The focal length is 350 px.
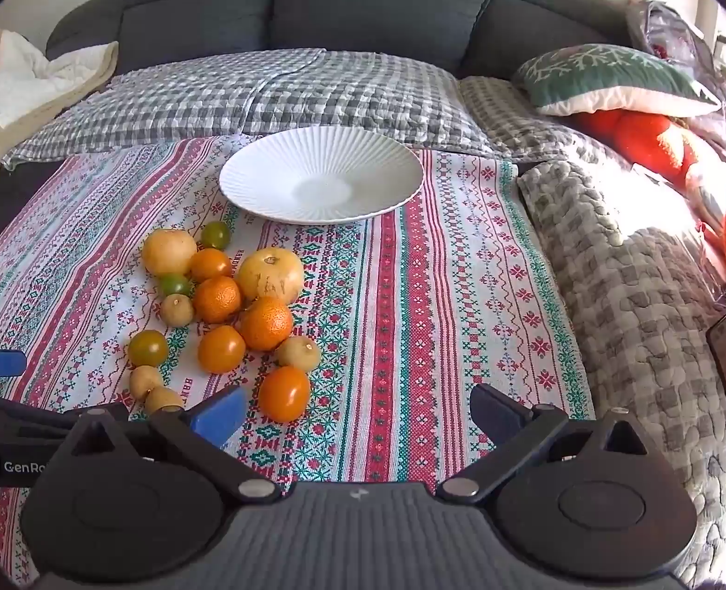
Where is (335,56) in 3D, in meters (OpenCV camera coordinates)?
(-0.065, -0.595, 0.710)

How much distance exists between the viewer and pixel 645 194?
0.322m

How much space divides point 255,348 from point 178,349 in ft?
0.229

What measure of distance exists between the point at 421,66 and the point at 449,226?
1.980ft

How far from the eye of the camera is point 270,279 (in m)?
0.241

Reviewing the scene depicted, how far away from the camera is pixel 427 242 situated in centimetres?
31.3

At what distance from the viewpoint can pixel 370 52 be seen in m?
0.748

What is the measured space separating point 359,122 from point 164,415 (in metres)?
0.462

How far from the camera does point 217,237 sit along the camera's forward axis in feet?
0.968

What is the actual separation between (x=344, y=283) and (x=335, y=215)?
68 millimetres

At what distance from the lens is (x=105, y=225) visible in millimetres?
325

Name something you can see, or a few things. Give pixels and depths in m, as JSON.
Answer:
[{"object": "fruit", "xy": [220, 312], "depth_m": 0.235}, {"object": "quilted checked blanket", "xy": [250, 97], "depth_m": 0.448}, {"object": "ribbed white plate", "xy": [321, 175], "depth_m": 0.385}]

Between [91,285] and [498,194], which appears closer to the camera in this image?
[91,285]

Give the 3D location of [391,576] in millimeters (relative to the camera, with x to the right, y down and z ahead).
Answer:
(4, 36, 34)

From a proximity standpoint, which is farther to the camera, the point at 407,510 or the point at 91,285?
the point at 91,285

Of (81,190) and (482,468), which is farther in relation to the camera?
(81,190)

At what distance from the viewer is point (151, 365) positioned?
0.211 m

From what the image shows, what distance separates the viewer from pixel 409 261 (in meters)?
0.304
